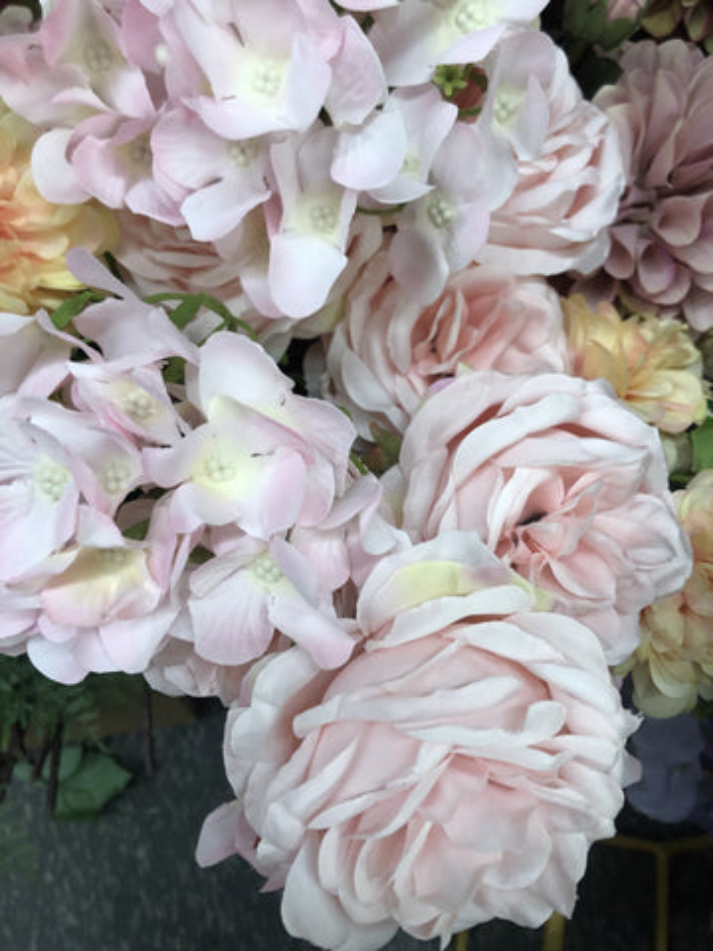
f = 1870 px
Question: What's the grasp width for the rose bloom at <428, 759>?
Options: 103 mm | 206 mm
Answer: 103 mm

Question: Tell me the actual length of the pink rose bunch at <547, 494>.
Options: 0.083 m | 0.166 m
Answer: 0.083 m

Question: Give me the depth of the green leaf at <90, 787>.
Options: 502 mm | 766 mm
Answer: 766 mm

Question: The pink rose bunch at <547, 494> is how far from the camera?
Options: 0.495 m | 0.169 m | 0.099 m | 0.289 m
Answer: 0.495 m

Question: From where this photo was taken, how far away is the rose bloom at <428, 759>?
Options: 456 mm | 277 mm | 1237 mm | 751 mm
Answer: 456 mm

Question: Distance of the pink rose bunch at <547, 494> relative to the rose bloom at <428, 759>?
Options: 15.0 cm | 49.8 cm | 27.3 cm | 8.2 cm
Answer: 8.2 cm

